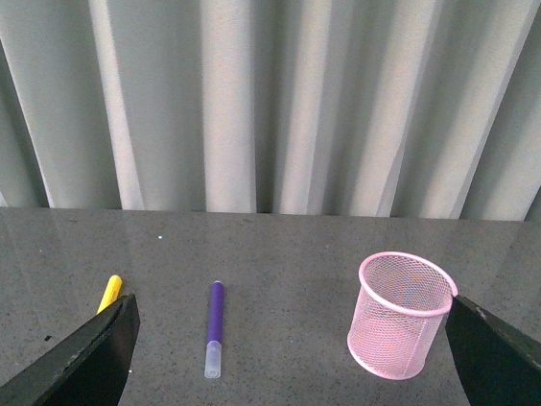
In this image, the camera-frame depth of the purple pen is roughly 432 millimetres.
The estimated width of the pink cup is 73 millimetres.
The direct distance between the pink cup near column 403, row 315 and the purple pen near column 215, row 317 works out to 205 millimetres.
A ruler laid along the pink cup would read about 123 millimetres.
